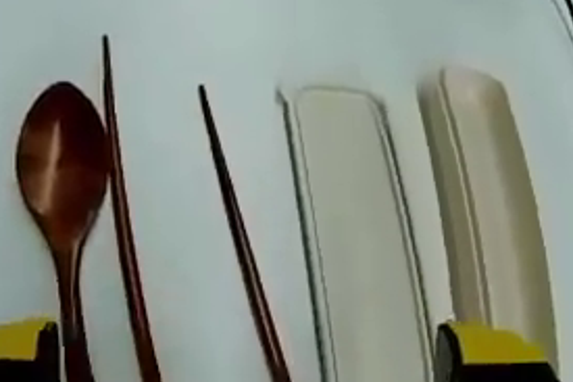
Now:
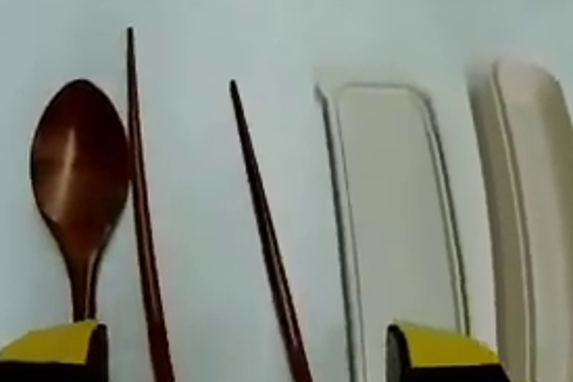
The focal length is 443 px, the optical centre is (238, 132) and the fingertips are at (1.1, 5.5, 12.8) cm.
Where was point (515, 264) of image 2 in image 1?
[468, 255]
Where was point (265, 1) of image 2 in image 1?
[229, 12]
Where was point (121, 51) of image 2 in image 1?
[97, 56]
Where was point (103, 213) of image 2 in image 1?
[86, 206]
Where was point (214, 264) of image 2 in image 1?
[189, 253]
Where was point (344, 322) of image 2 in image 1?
[311, 307]
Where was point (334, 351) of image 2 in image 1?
[303, 334]
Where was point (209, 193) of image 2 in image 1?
[180, 188]
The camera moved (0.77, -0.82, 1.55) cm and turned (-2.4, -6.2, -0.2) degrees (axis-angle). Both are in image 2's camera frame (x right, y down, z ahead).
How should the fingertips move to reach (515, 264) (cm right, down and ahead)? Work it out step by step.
Match in image 1: (468, 255)
Lens distortion: too large to triangulate
Depth ≈ 16.4 cm
Right of the camera ≈ 12.4 cm
Down from the camera ≈ 5.9 cm
Offset = (right, down, depth) - fingertips = (12.4, 5.9, 16.4) - (1.1, 5.5, 12.8) = (11.3, 0.4, 3.6) cm
Would the fingertips close on that exact spot? no
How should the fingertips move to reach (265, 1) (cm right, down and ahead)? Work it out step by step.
Match in image 1: (229, 12)
Lens distortion: too large to triangulate
Depth ≈ 22.1 cm
Right of the camera ≈ 1.4 cm
Down from the camera ≈ -6.8 cm
Offset = (right, down, depth) - fingertips = (1.4, -6.8, 22.1) - (1.1, 5.5, 12.8) = (0.3, -12.3, 9.3) cm
Would the fingertips close on that exact spot? no
